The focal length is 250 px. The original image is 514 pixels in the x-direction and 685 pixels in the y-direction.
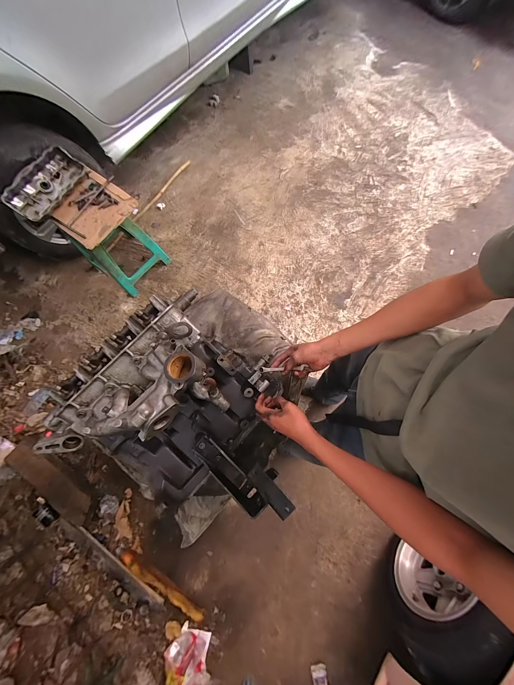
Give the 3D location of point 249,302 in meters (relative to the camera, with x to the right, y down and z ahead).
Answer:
(-0.040, -0.231, 1.426)

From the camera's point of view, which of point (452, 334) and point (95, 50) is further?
point (95, 50)

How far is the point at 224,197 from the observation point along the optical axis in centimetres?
157.1

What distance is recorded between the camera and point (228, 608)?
3.417 feet

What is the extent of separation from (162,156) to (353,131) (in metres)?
1.296

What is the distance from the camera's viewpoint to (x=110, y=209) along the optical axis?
3.372ft

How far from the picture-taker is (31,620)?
0.894 metres

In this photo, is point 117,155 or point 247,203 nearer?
point 117,155

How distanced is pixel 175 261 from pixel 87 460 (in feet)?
3.717

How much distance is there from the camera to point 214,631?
1023 millimetres

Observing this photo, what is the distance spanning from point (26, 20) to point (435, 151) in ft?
7.472

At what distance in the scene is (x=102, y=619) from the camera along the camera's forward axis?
97.7 cm

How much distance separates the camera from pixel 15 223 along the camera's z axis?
1143 millimetres

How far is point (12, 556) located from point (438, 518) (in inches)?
58.27

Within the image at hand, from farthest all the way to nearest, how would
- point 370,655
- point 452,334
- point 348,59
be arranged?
1. point 348,59
2. point 370,655
3. point 452,334

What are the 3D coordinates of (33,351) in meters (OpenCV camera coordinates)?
(-1.166, 0.047, 1.302)

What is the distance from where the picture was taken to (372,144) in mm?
1656

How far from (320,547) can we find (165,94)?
2.370 meters

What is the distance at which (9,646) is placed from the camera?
0.827 m

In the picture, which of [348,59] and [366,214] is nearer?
[366,214]

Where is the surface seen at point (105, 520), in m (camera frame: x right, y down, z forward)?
(-0.670, 0.790, 1.100)

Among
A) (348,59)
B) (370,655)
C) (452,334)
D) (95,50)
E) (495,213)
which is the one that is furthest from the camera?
(348,59)

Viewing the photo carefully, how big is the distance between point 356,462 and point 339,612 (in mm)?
1183
